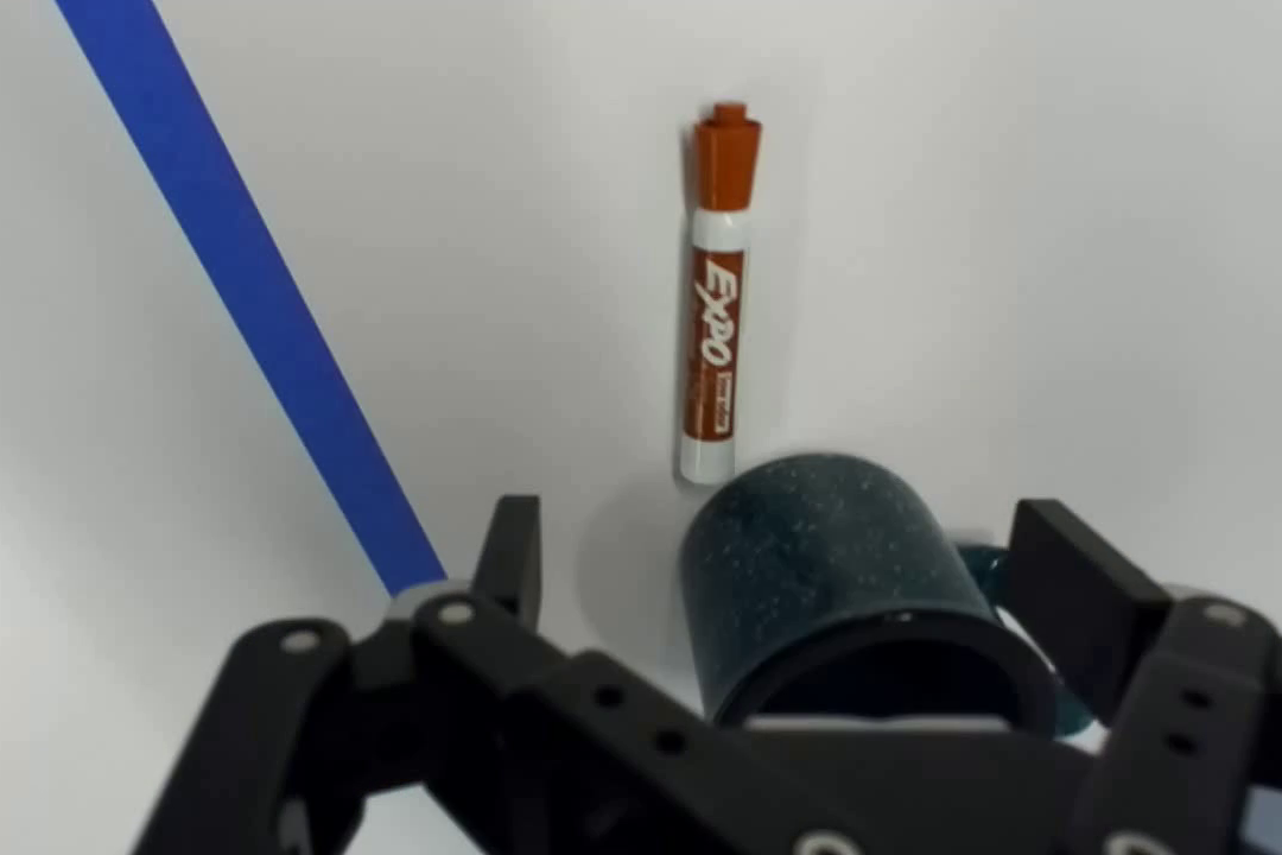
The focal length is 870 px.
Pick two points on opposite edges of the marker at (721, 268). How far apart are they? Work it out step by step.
True size ≈ 12.4 cm
Endpoints: (711, 484), (729, 102)
Size in pixels = √((729 − 711)² + (484 − 102)²) = 382 px
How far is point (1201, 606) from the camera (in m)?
0.12
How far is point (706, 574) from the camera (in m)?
0.28
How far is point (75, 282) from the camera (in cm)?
25.9
